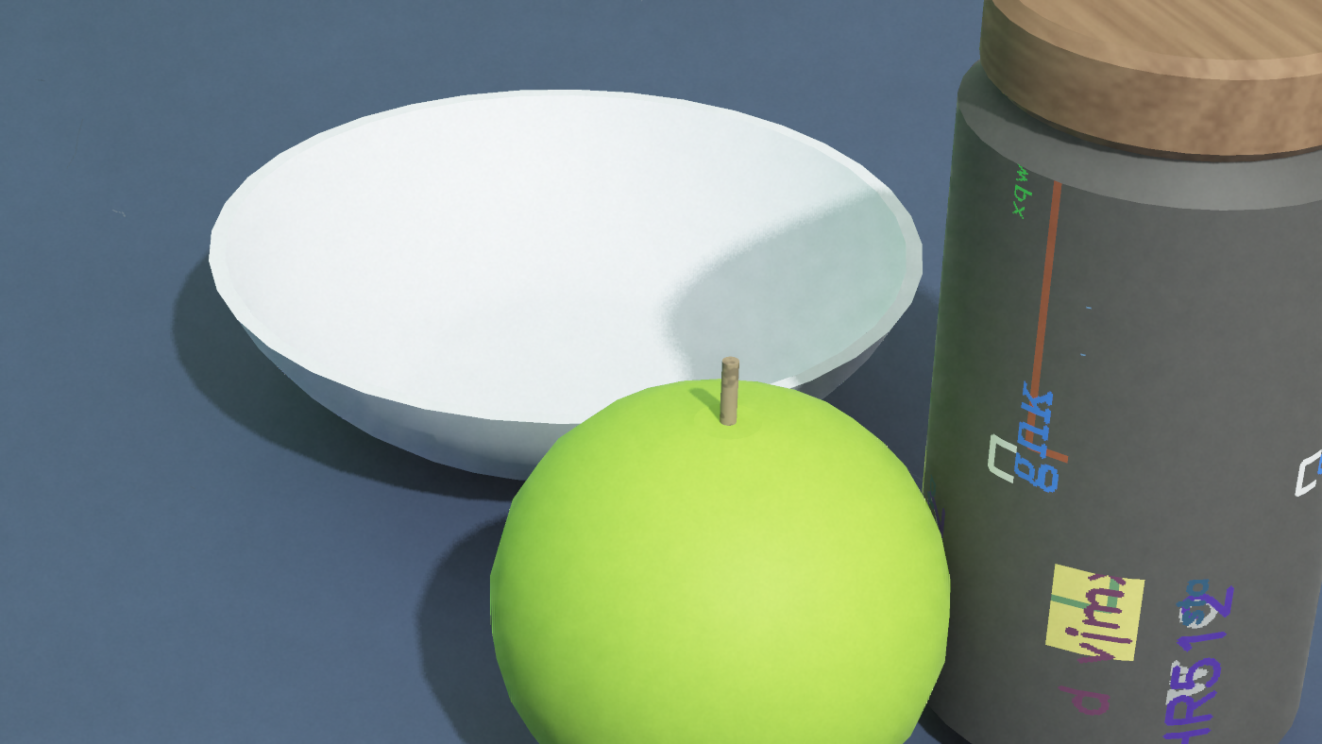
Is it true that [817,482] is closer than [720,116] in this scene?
Yes

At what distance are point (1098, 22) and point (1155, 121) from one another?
0.66 inches

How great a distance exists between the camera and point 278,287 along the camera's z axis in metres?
0.52

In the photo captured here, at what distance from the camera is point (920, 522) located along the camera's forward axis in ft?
1.30

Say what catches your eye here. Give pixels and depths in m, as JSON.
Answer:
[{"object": "bowl", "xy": [556, 264], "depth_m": 0.557}]

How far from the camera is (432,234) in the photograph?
0.55 m

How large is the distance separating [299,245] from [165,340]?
3.4 cm

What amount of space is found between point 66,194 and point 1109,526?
0.935 ft

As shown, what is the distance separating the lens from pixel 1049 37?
368 millimetres

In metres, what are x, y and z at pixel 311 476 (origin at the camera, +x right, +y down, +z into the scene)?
(-0.064, 0.019, 0.498)

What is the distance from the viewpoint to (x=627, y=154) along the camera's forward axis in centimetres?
56.4

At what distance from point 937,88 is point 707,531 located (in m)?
0.29

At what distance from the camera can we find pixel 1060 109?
1.216 feet

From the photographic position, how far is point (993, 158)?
0.38 meters

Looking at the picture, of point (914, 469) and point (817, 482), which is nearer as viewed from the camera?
point (817, 482)

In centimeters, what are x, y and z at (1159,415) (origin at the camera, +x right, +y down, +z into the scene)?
(7.0, 0.6, 38.3)

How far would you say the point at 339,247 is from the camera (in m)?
0.54

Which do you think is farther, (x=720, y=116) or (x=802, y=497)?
(x=720, y=116)
